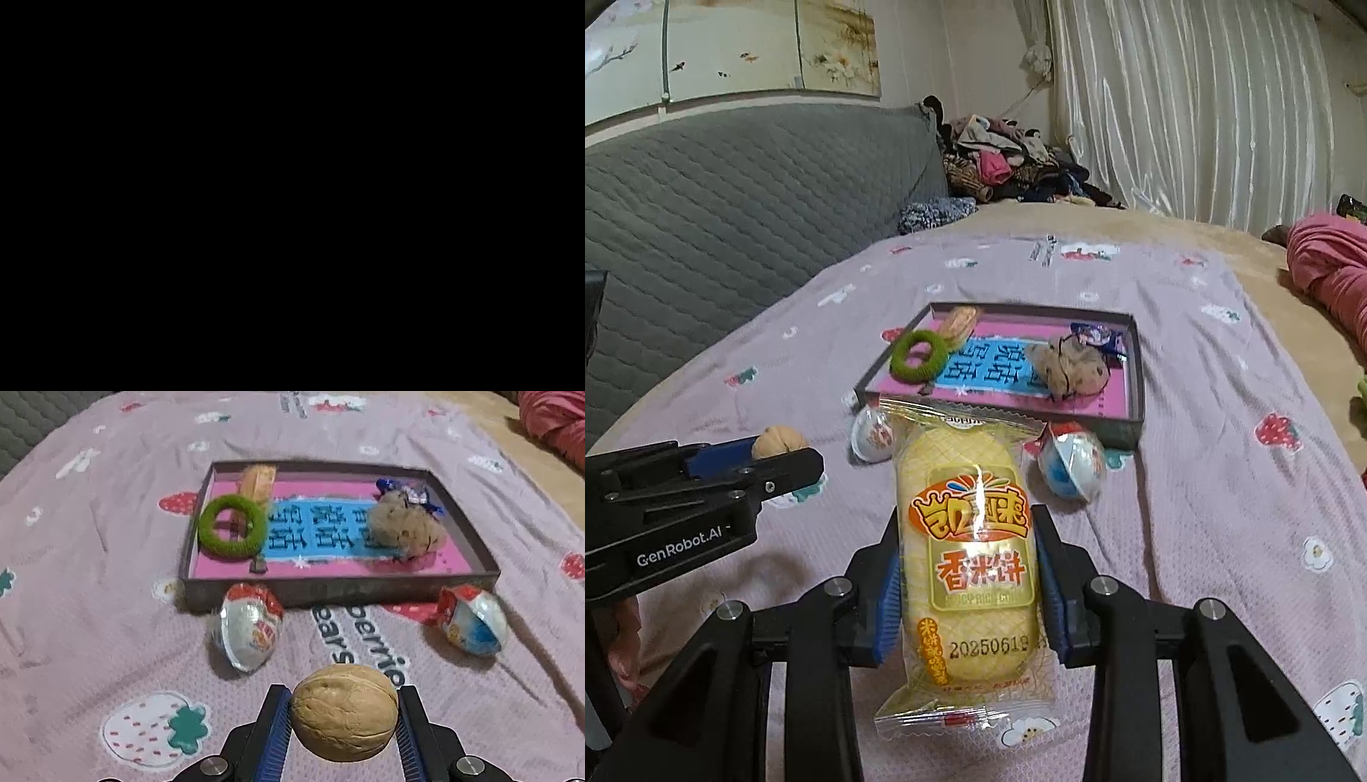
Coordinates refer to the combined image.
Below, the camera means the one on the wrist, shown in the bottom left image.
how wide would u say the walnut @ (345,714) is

I'd estimate 1.3 inches.

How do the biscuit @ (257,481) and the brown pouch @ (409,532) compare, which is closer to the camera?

the brown pouch

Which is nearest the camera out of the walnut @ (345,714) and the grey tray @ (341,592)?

Closer: the walnut

